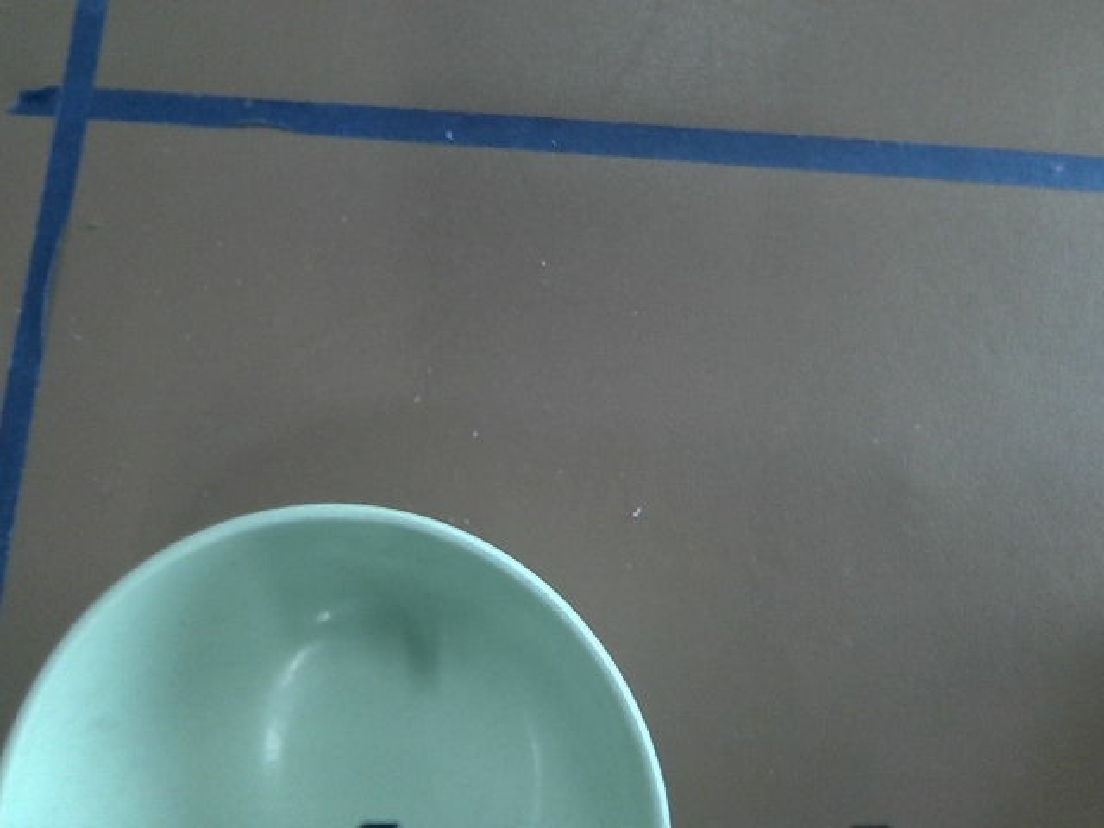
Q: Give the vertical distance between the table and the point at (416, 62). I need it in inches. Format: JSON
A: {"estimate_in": 0.0}
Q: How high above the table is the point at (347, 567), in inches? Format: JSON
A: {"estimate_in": 0.7}
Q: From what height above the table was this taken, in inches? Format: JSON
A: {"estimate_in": 8.6}
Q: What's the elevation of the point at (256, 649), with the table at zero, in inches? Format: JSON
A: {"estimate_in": 0.6}
